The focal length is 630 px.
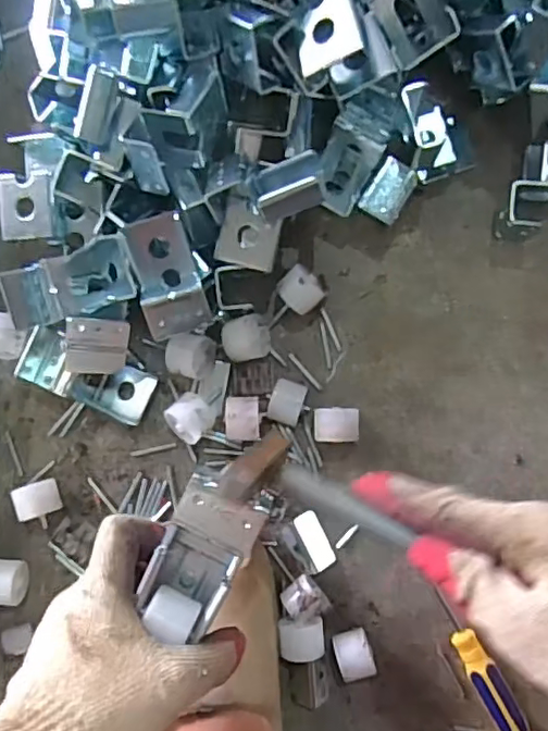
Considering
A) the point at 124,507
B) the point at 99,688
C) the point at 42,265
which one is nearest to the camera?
the point at 99,688

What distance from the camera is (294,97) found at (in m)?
0.464

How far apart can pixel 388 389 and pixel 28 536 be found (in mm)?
320

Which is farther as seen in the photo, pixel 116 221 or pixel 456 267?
pixel 456 267

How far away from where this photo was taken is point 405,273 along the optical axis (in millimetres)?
520

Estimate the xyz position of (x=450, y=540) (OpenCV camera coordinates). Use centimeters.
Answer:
(8.2, 8.1, 28.9)

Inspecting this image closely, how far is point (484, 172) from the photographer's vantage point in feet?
1.711

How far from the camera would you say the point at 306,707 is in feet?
1.632

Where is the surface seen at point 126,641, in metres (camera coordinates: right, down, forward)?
(-0.073, 0.136, 0.307)

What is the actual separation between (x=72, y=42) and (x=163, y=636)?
1.391 ft

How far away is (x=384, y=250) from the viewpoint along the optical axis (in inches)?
20.56

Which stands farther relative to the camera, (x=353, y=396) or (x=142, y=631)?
(x=353, y=396)

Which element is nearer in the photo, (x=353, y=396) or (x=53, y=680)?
(x=53, y=680)

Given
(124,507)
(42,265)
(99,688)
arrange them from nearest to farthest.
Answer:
(99,688)
(42,265)
(124,507)

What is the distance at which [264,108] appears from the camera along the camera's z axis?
1.736 feet

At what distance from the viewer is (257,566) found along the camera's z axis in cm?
46.9

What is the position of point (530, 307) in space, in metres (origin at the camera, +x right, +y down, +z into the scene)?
(0.207, -0.047, 0.513)

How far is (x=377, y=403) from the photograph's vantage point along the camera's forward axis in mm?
509

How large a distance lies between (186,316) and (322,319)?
0.395 ft

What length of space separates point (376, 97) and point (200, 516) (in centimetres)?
35.1

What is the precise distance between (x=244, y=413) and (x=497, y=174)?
280 mm

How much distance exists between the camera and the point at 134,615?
0.321 m

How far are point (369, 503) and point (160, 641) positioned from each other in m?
0.127
